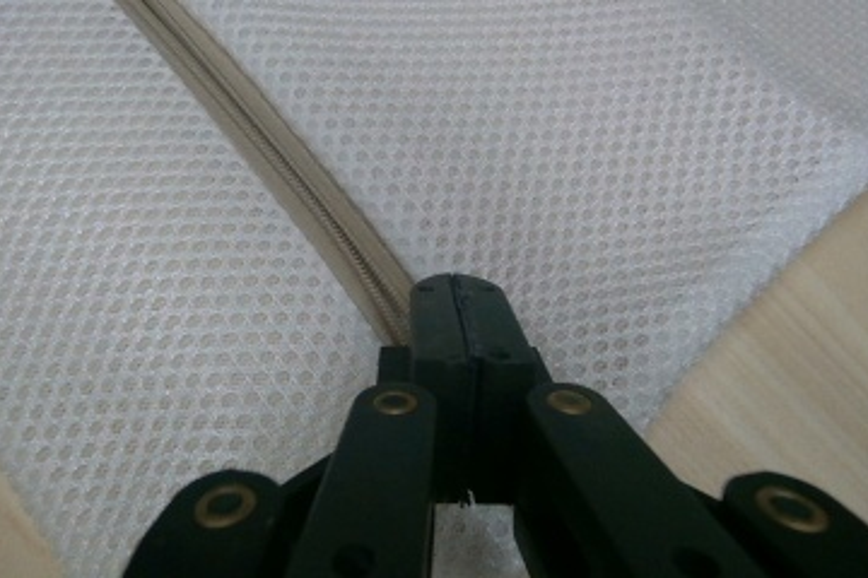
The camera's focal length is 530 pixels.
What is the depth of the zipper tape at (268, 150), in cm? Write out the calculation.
Real size ≈ 1.4 cm
Opposite edges: (257, 175), (303, 139)
Apparent size = √((303 - 257)² + (175 - 139)²) = 58 px
Depth = focal length × real size / apparent size = 530 × 1.4 / 58 = 12.8 cm
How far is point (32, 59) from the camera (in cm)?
13.0
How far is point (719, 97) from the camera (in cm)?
13.1
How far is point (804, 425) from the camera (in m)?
0.114
